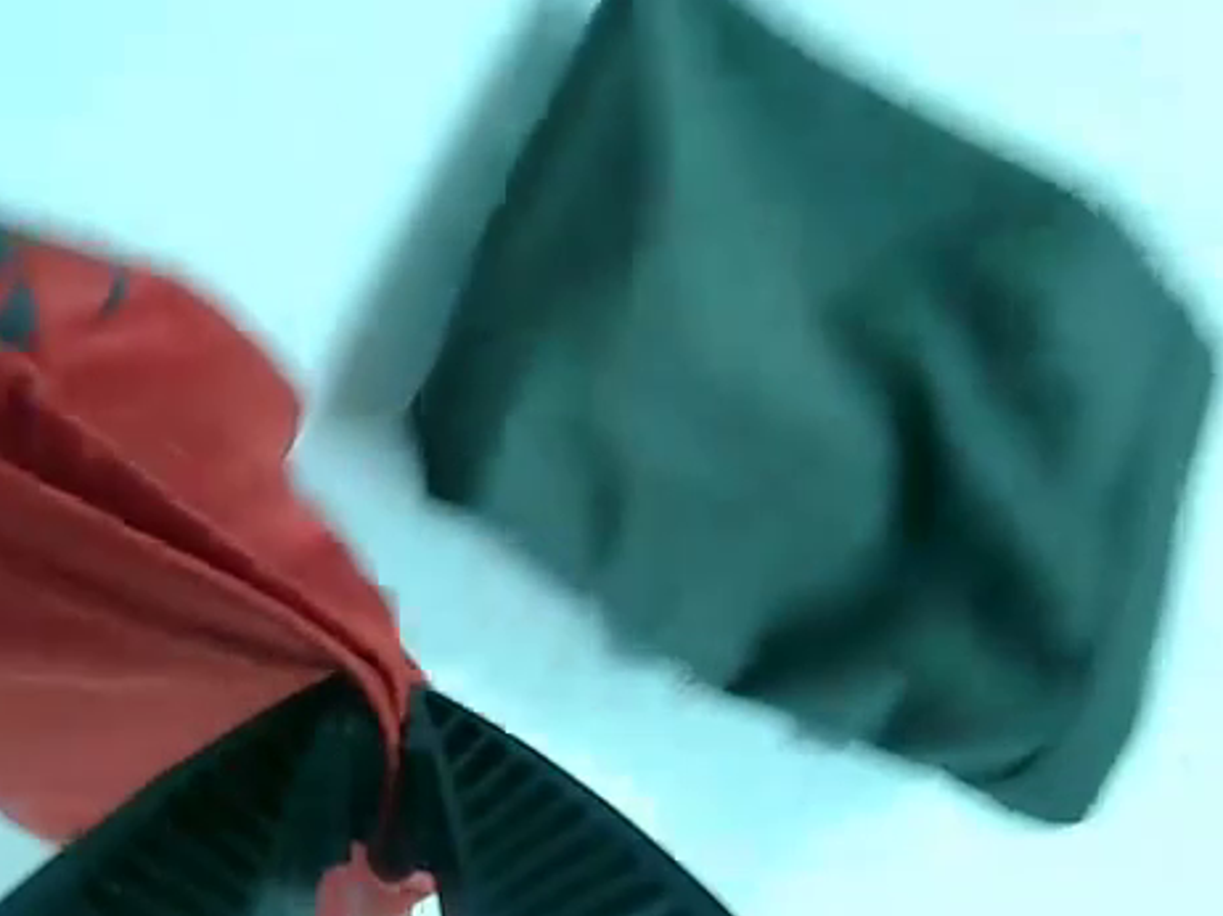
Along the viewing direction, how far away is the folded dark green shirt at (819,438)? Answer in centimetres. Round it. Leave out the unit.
25
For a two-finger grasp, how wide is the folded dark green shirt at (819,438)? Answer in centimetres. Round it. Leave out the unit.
18
